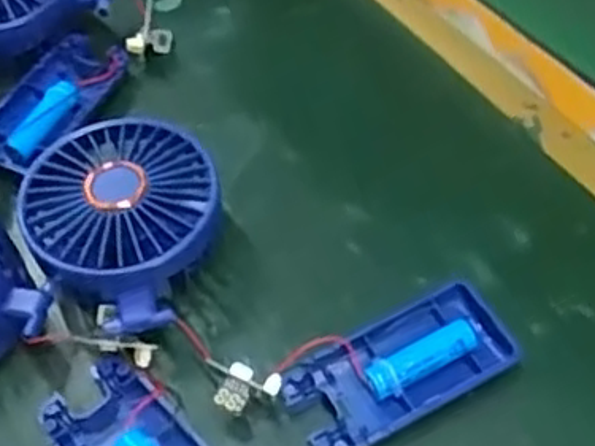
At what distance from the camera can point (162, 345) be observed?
0.401 m

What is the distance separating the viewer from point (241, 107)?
0.511m

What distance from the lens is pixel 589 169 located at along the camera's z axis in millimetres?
452

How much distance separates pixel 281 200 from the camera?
46.3 cm

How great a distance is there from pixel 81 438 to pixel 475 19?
1.006ft

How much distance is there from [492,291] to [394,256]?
4.9cm

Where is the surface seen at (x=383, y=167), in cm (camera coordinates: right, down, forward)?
(4.4, -2.8, 47.4)

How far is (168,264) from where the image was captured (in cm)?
39.7

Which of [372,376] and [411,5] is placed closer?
[372,376]

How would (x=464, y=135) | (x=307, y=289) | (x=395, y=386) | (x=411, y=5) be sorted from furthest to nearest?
1. (x=411, y=5)
2. (x=464, y=135)
3. (x=307, y=289)
4. (x=395, y=386)

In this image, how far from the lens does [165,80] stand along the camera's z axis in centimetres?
52.2

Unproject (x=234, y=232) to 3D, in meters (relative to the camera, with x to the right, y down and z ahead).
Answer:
(-0.030, 0.005, 0.448)

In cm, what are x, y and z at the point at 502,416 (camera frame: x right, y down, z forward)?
(8.4, 7.9, 38.0)

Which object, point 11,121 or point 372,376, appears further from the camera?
point 11,121

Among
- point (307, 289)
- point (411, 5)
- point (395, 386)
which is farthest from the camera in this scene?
point (411, 5)

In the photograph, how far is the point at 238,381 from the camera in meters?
0.375

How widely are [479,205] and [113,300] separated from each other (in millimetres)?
179

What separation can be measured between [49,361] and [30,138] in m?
0.124

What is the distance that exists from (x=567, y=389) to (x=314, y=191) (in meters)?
0.157

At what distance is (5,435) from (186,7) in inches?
10.72

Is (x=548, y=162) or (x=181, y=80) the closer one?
(x=548, y=162)

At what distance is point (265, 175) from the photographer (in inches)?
18.62

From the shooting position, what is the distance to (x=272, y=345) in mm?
413
